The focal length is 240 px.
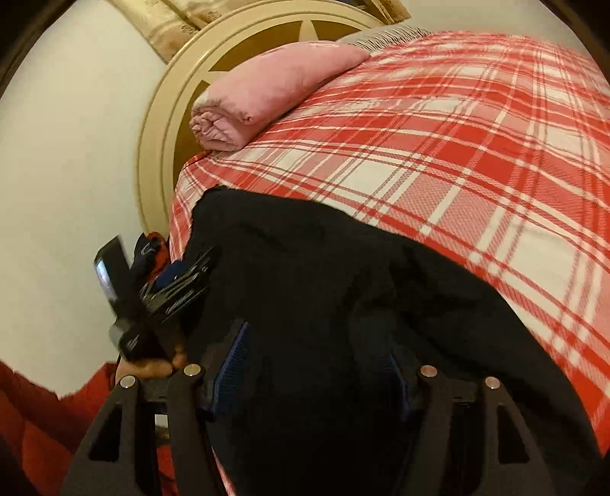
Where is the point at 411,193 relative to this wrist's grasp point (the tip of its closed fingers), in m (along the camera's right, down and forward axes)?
(0.079, -0.090, 0.034)

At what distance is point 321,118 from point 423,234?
1.114ft

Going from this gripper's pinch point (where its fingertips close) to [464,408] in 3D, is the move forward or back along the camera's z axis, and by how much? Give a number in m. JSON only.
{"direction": "back", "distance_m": 0.074}

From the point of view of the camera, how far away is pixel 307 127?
375 millimetres

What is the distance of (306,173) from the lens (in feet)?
0.88

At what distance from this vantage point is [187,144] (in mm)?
801

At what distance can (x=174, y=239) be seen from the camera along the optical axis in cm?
52.4

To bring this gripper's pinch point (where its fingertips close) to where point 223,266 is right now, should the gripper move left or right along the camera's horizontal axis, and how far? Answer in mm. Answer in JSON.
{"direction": "left", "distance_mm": 85}

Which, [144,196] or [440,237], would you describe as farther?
[144,196]

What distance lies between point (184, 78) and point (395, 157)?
39.21 inches

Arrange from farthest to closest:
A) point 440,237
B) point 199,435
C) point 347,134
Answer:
point 347,134, point 440,237, point 199,435

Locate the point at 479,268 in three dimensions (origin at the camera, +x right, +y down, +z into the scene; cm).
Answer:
(9.9, 0.4, 10.8)

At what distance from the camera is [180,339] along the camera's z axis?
0.752ft

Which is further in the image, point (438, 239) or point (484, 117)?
point (484, 117)

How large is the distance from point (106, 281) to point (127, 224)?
88.2 cm

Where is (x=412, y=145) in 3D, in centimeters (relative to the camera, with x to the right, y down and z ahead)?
(10.3, -11.4, 19.3)

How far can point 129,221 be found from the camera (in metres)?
0.80

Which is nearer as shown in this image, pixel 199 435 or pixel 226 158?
pixel 199 435

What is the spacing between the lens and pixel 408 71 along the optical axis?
12.99 inches

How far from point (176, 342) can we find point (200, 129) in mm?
635

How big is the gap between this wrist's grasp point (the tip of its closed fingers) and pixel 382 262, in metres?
0.06

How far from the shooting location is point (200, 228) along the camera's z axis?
29.7cm

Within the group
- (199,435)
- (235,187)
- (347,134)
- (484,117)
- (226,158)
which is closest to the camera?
(199,435)

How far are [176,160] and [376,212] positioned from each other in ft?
3.15

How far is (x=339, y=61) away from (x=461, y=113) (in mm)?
557

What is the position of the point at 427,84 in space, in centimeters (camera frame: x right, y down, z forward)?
(19.4, -28.7, 25.8)

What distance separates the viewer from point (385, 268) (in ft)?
0.46
